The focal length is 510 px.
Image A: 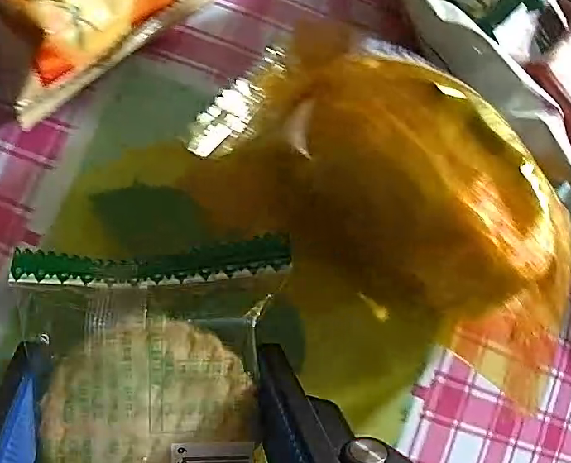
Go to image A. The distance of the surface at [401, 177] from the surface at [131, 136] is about 3 inches.
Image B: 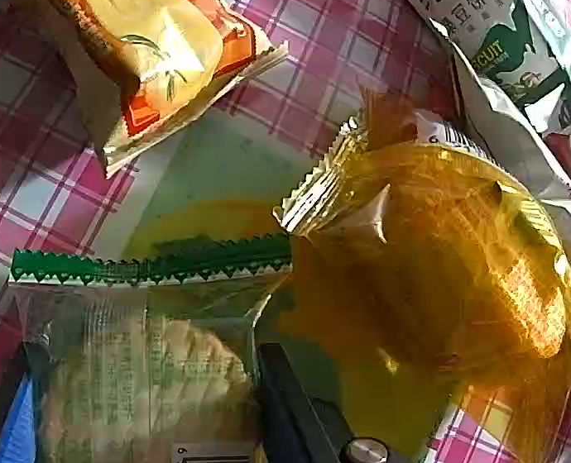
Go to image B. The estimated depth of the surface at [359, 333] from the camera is 6 inches.
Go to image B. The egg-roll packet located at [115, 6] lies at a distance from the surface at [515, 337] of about 5 inches.
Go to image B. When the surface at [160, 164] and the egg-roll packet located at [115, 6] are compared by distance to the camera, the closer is the egg-roll packet located at [115, 6].
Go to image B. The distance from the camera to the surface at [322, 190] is 5 inches.
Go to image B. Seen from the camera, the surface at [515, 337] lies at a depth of 5 inches.
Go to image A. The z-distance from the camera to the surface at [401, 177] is 4 inches.
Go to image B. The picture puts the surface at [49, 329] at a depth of 4 inches.
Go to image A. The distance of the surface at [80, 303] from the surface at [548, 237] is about 4 inches.
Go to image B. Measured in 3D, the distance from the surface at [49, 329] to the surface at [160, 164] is 2 inches.
